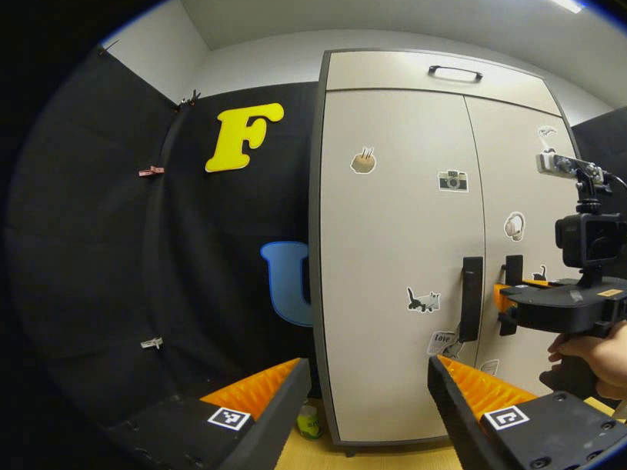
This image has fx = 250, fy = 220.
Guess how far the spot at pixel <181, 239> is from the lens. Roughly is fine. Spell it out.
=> Eight hundred thirty-six millimetres
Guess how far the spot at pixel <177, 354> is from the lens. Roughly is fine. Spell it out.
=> Eight hundred nineteen millimetres
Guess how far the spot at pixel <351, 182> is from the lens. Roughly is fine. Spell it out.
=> Three hundred sixty millimetres
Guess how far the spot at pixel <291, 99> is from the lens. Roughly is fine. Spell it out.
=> Eight hundred ten millimetres
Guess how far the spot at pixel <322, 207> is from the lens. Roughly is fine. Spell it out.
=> Three hundred sixty-six millimetres
